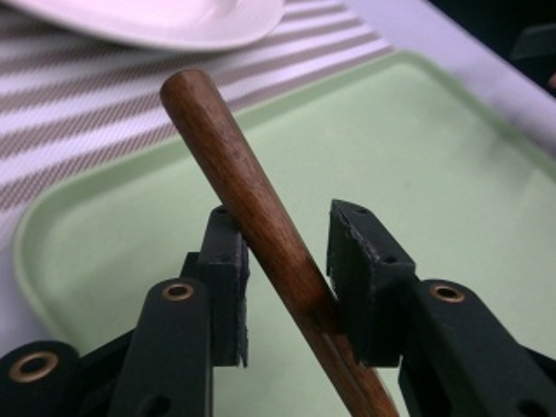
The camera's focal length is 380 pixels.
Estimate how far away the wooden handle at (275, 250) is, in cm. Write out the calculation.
Real span ≈ 1.1 cm
Endpoints: (259, 260), (300, 236)
Span in the image = √((300 - 259)² + (260 - 236)²) = 48 px
Depth = focal length · real span / span in the image = 380 · 1.1 / 48 = 8.7 cm
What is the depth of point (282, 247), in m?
0.085
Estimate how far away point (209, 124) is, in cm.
8.1
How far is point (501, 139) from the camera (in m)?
0.339
